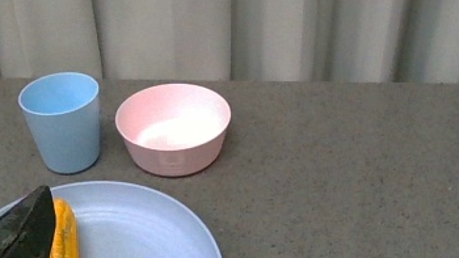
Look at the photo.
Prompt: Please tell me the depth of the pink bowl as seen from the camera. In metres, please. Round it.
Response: 0.59

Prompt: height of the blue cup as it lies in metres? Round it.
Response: 0.08

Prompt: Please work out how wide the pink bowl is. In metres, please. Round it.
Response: 0.11

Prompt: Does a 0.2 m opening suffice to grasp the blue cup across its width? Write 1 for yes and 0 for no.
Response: 1

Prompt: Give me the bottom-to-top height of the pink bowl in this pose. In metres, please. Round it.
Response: 0.04

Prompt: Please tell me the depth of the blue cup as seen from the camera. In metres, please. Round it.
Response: 0.55

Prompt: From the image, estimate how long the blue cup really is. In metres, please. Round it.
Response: 0.10

